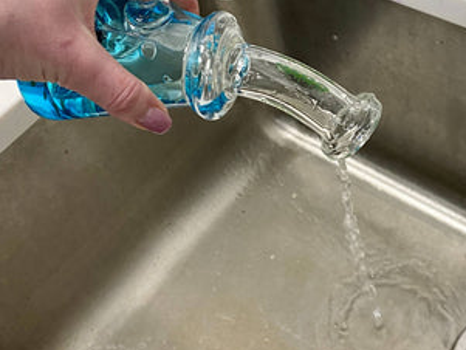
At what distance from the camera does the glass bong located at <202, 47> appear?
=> Close to 71 cm.
